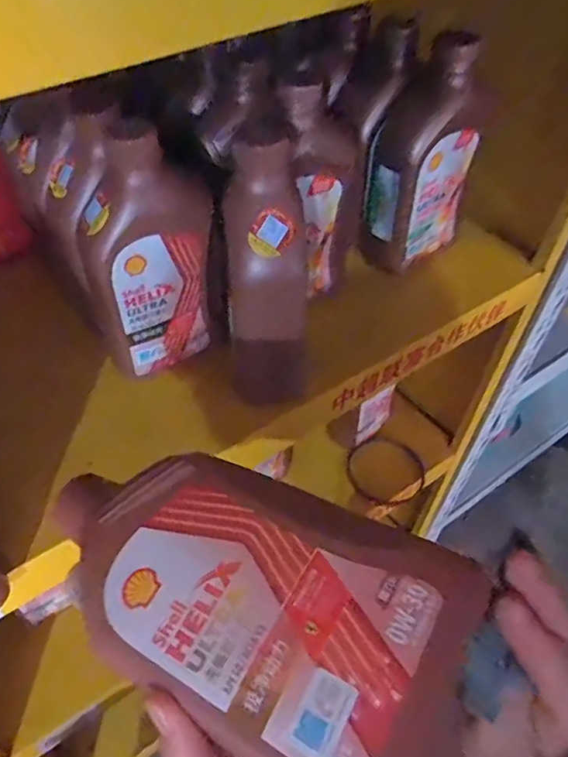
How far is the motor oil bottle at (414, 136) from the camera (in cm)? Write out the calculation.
Opposite edges: (454, 29), (388, 272)
Physical size ≈ 25.5 cm
Size in the image = √((454 - 388)² + (272 - 29)²) = 252 px
Focal length ≈ 540 px
Distance = focal length × physical size / size in the image = 540 × 25.5 / 252 = 54.6 cm
